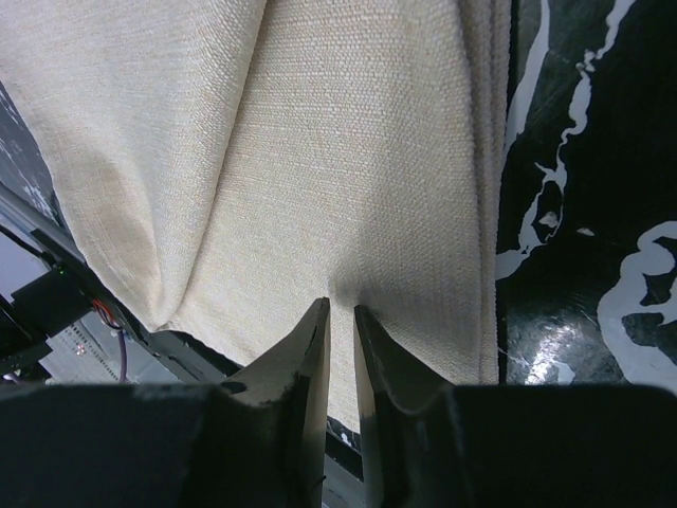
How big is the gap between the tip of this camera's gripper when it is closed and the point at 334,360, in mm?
44

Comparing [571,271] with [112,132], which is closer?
[571,271]

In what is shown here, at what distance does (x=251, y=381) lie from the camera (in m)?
0.078

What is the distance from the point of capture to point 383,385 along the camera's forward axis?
76 mm

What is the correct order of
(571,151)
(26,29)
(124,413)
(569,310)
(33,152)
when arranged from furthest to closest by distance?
(33,152)
(26,29)
(569,310)
(571,151)
(124,413)

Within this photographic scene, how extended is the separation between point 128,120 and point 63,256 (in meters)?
0.379

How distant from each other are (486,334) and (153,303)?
0.231m

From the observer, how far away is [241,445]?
0.138 feet

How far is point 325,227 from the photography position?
0.134 meters

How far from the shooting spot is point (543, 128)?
7.7cm

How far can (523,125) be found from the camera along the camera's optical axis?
79 mm

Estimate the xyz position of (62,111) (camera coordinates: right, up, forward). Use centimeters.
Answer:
(-13.9, 7.3, 20.3)

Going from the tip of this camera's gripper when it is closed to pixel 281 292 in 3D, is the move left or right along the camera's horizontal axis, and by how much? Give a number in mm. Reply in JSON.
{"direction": "left", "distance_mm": 25}

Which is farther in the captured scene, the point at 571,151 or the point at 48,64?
the point at 48,64

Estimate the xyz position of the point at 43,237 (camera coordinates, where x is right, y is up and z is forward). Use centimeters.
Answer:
(-35.6, 2.5, 48.8)

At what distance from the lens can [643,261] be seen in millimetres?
80

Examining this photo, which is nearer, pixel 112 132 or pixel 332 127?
pixel 332 127

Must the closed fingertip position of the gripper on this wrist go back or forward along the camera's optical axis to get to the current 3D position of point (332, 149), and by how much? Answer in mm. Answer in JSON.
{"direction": "back", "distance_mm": 37}

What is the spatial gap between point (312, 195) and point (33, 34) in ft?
0.504

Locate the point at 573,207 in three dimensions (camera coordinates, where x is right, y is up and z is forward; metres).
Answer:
(0.046, 0.010, 0.082)

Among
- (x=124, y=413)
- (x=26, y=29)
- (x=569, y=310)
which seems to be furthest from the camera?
(x=26, y=29)

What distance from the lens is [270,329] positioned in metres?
0.211

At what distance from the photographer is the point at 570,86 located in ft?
0.230

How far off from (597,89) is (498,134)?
18 mm

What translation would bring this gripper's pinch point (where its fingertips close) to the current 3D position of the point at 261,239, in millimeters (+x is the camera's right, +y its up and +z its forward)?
(-30, 27, 15)

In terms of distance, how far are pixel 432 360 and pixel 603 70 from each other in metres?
0.094
